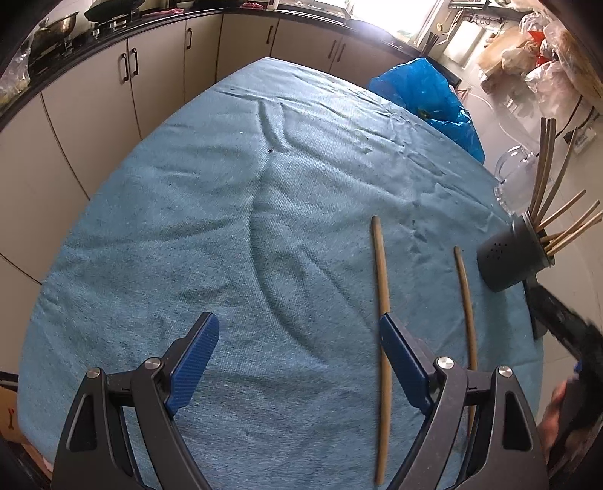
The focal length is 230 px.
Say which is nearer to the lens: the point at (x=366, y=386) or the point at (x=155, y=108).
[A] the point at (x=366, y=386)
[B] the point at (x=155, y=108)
[A] the point at (x=366, y=386)
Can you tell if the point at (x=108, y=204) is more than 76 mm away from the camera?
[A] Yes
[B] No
[A] Yes
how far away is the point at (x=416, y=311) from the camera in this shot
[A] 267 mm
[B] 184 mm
[B] 184 mm
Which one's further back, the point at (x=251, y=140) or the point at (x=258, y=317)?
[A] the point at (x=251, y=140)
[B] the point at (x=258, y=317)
[A] the point at (x=251, y=140)
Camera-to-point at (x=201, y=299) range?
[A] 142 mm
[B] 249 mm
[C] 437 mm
[A] 142 mm
